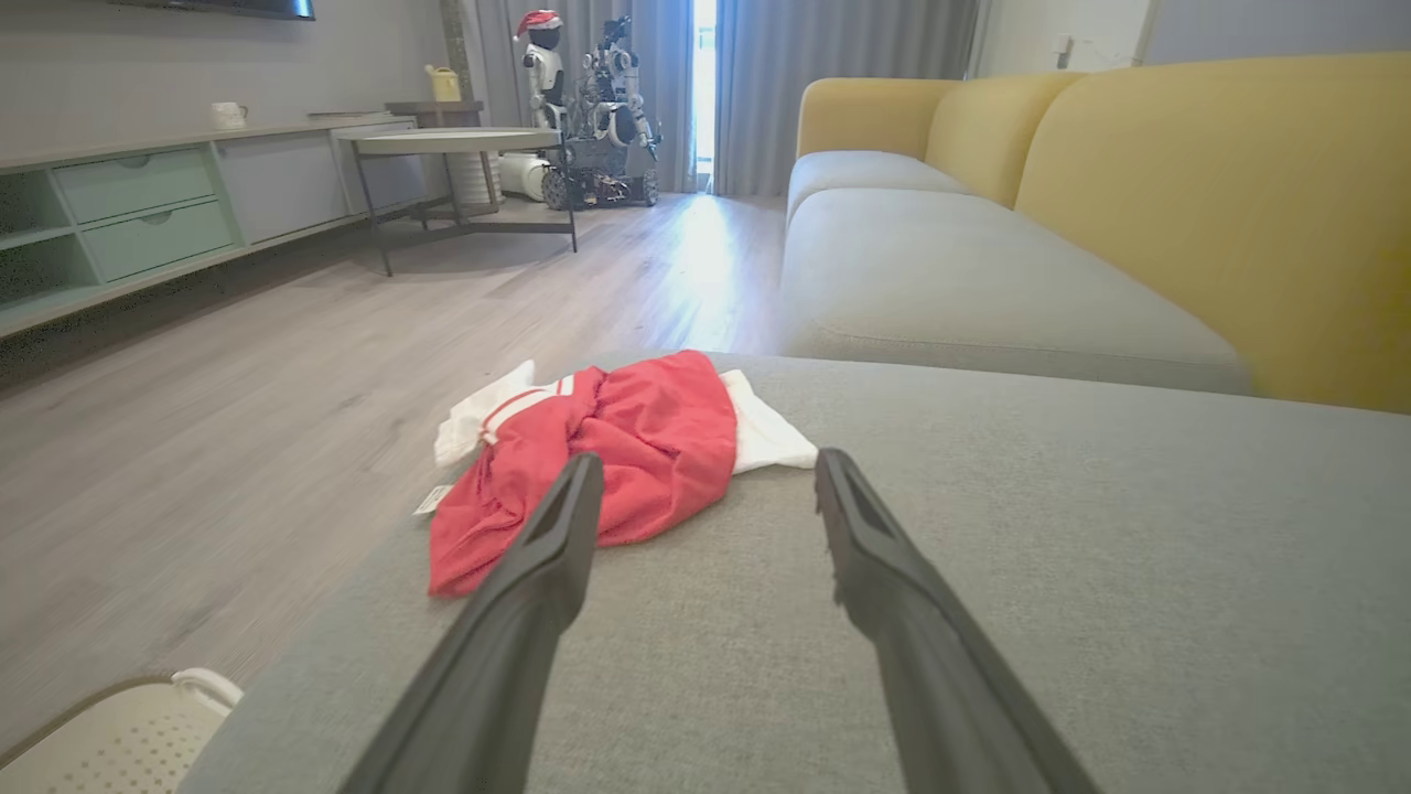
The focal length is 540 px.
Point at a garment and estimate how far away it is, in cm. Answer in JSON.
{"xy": [644, 415], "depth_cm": 35.6}
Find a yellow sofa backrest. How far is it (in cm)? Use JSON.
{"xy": [1217, 172], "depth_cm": 75.6}
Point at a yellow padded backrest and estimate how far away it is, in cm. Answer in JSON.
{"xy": [992, 108], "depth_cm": 172.4}
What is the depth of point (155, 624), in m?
0.696
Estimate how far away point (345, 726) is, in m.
0.223
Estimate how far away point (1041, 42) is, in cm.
212.9
